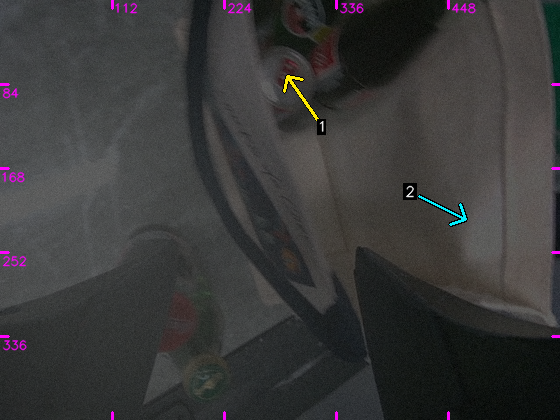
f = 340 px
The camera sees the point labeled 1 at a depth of 284mm.
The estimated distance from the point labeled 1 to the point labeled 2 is 186mm.
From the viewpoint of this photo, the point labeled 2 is 273mm away.
